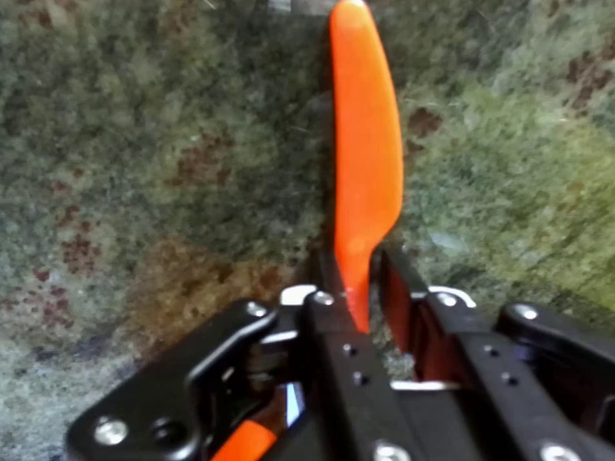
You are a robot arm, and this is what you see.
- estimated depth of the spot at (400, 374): 19 cm.
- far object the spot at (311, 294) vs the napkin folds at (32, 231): Napkin folds not found.
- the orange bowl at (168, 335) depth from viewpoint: No orange bowl visible.
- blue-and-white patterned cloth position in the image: Blue-and-white patterned cloth not visible.
